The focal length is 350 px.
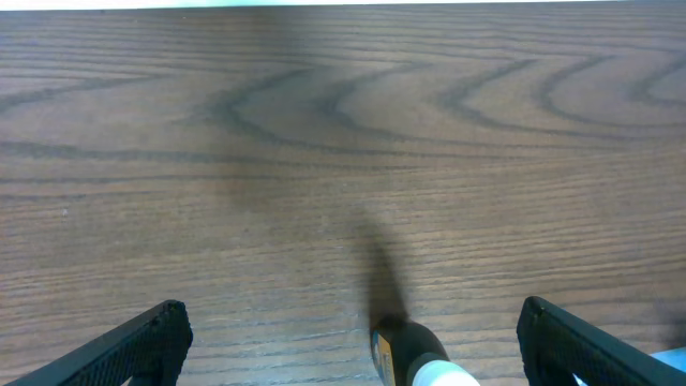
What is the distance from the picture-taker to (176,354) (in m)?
0.089

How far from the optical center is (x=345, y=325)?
0.264 metres

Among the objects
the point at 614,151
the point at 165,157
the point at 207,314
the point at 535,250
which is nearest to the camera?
the point at 207,314

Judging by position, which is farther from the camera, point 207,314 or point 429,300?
point 429,300

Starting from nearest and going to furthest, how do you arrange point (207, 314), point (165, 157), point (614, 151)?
point (207, 314), point (165, 157), point (614, 151)

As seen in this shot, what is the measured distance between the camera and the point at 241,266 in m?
0.264

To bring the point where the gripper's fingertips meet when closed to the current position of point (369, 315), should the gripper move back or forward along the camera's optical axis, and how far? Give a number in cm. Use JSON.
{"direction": "forward", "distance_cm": 17.2}

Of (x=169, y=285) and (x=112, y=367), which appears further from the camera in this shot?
(x=169, y=285)

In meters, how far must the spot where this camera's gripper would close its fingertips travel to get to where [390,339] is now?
0.140

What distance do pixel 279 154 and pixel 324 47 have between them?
11.0 cm

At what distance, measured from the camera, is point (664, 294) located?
0.987 ft

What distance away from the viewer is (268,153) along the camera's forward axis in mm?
286

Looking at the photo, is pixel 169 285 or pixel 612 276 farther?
pixel 612 276

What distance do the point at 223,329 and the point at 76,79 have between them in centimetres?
23.4

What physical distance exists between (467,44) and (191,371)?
36.5 cm

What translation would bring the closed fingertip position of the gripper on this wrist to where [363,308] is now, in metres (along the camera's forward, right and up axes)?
(0.173, 0.015, -0.054)

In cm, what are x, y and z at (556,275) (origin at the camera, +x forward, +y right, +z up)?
(29.3, 17.9, -6.9)

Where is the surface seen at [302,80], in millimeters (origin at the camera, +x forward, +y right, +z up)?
(305, -38, 99)

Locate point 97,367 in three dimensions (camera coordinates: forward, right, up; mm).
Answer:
(62, -45, -31)

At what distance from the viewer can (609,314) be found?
29.1 centimetres

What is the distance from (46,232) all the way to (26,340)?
0.243 feet

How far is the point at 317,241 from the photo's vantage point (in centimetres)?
27.5

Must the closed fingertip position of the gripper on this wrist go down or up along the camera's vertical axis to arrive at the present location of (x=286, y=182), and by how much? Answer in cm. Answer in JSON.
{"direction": "up", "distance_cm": 4.3}

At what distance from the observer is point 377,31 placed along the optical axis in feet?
1.071

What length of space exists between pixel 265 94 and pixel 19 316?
9.40 inches

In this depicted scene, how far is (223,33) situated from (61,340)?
268 mm

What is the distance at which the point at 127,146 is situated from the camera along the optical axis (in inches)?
10.77
